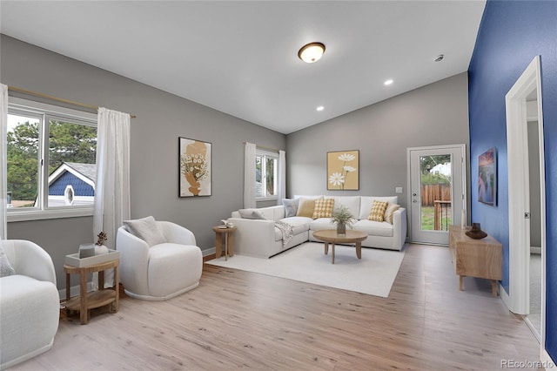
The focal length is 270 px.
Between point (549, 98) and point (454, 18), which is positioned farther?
point (454, 18)

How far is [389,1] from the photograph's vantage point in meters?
2.89

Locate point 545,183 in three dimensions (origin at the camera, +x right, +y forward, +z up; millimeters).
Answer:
(1807, 1846, 15)

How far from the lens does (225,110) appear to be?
5.17 meters

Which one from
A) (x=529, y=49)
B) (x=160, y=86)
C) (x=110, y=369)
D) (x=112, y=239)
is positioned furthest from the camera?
(x=160, y=86)

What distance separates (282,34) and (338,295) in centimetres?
300

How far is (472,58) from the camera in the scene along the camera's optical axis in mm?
4668

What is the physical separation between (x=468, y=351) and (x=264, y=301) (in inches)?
69.2

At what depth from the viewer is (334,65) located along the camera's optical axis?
4062mm

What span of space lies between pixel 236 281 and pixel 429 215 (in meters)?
4.23

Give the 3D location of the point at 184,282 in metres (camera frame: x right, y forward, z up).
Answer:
(-1.07, 3.08, -1.10)

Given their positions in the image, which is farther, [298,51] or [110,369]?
[298,51]

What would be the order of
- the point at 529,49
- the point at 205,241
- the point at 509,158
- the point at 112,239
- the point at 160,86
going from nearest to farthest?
1. the point at 529,49
2. the point at 509,158
3. the point at 112,239
4. the point at 160,86
5. the point at 205,241

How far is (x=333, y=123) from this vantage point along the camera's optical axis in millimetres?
6660

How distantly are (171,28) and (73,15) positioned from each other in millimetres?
812

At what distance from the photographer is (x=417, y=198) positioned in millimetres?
5688

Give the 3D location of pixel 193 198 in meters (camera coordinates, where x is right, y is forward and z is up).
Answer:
(-1.44, 4.63, -0.23)

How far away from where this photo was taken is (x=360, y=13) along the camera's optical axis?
299cm

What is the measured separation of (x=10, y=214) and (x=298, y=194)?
5536 millimetres

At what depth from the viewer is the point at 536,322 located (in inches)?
91.7

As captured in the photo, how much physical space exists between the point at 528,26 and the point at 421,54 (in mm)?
2230

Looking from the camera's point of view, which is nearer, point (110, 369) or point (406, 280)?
point (110, 369)

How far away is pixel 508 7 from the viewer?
102 inches
